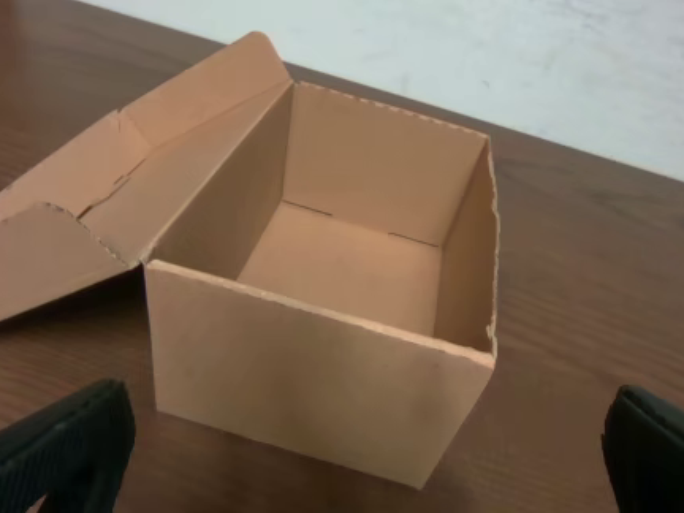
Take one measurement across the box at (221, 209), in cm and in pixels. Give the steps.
Real span ≈ 21.7 cm
Edge pixels: (156, 404), (274, 52)
Span in pixels = √((274 − 156)² + (404 − 52)²) = 371 px
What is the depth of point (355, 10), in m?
0.568
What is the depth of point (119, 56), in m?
0.537
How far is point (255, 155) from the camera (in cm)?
29.6
